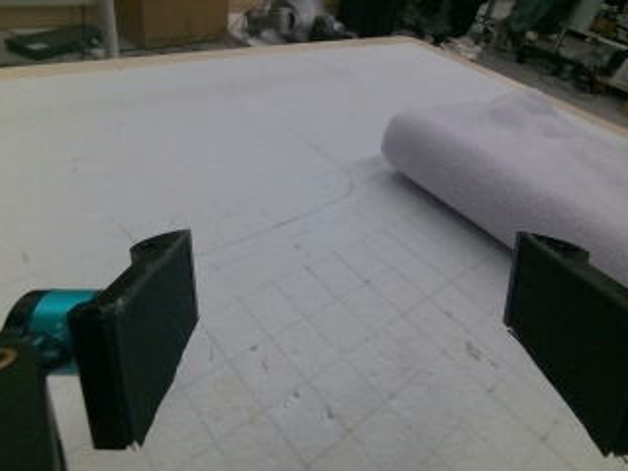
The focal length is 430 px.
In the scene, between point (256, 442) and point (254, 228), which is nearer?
point (256, 442)

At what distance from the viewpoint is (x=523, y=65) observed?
3106 millimetres

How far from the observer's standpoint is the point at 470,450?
0.153 metres

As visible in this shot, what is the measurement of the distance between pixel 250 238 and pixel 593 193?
19.1cm

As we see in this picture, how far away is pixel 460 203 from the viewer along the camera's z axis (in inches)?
9.89

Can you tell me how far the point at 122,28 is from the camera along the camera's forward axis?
2.102 meters

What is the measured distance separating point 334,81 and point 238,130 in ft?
0.495

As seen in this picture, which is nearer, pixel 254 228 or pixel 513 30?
pixel 254 228

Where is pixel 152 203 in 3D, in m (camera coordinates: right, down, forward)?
(-0.087, -0.017, 0.227)

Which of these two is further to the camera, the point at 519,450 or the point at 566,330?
the point at 519,450

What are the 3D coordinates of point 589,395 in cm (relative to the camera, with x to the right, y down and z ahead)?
(4.8, 2.8, 7.4)

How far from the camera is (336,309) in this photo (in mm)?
193

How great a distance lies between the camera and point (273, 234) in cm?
22.4

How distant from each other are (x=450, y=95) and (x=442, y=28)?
301.6cm

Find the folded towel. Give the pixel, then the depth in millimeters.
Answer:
(560, 185), 231 millimeters

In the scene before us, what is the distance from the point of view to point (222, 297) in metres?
0.187

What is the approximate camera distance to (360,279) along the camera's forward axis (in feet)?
0.689

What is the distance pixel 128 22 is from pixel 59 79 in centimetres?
209.6
